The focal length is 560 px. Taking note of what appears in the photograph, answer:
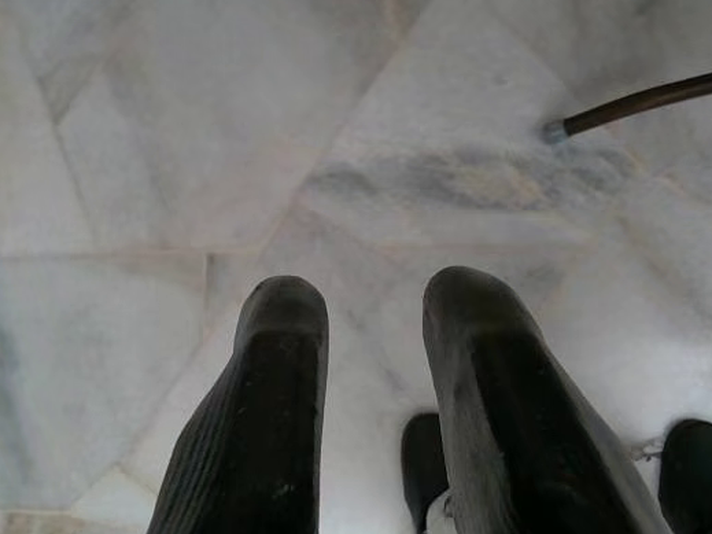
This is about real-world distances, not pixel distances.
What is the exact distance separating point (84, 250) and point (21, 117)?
21.5 centimetres

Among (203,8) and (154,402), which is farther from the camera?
(203,8)

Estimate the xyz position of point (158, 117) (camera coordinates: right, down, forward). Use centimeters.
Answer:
(-25.9, -19.6, 72.6)

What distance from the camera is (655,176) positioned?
67.6 cm

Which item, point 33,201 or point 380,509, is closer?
point 380,509

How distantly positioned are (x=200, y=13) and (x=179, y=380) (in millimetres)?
489

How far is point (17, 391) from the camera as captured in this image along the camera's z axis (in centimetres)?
67.6

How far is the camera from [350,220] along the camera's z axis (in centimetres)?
68.7

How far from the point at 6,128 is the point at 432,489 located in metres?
0.72

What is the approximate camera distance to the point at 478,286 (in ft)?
0.29

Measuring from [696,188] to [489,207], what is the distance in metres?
0.24

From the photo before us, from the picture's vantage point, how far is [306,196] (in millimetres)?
694

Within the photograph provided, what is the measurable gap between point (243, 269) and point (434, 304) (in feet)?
2.00

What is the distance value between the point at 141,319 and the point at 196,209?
153 mm

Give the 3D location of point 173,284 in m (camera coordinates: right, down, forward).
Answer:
(-0.227, 0.023, 0.686)

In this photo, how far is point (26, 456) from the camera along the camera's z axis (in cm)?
66.3

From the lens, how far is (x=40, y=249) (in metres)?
0.70

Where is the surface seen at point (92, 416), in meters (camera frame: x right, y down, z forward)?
(-0.321, 0.183, 0.665)

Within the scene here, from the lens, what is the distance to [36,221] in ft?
2.33

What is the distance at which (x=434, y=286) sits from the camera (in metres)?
0.10
